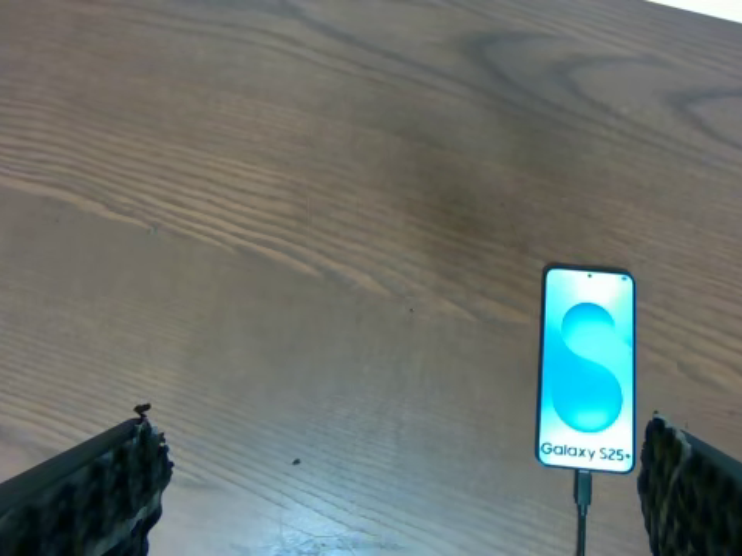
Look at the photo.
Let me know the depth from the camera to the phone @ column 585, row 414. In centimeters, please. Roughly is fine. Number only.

39

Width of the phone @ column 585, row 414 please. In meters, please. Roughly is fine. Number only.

0.08

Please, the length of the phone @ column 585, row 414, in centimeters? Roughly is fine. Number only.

16

